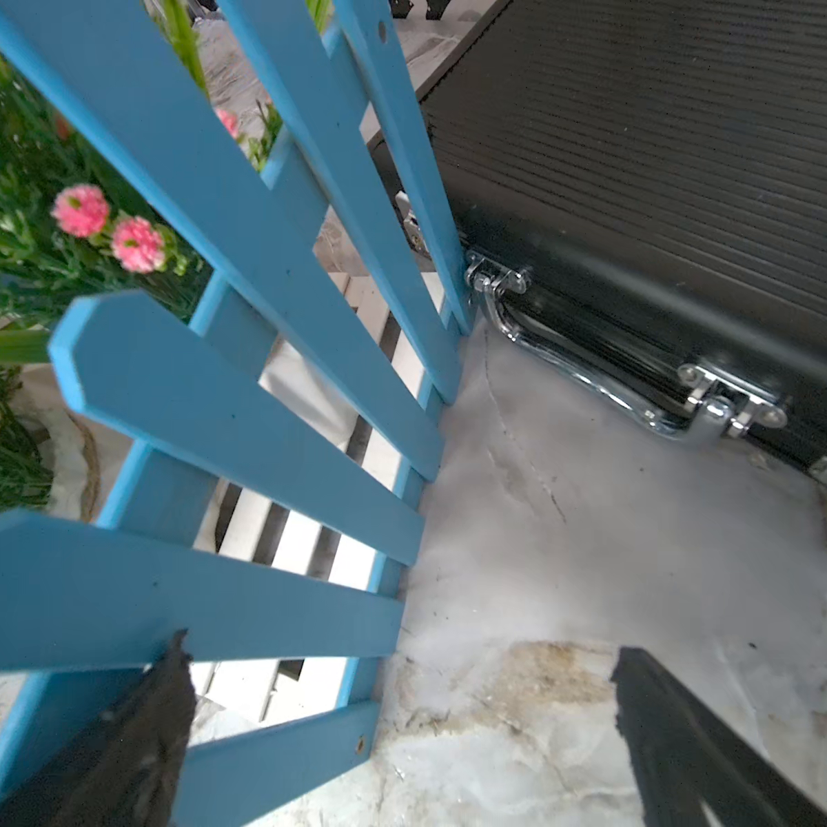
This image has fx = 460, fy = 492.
the black briefcase seen at [761, 196] offset above or below gripper aim (wrist camera):
7.8 centimetres up
hand lateral shift for the black briefcase seen at [761, 196]:
11.9 centimetres to the right
